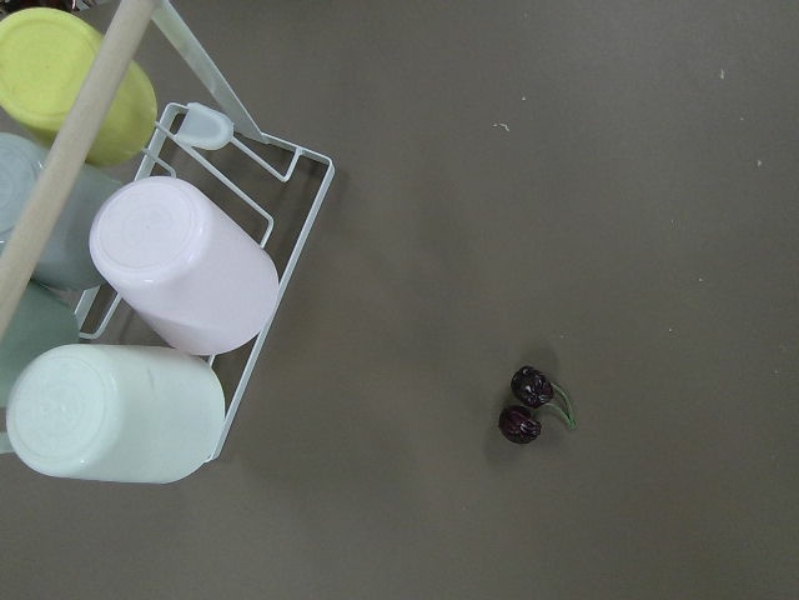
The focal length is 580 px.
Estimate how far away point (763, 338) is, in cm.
39.7
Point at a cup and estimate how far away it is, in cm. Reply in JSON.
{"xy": [176, 256], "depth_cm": 25.3}
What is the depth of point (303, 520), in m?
0.390
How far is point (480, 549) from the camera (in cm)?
38.4
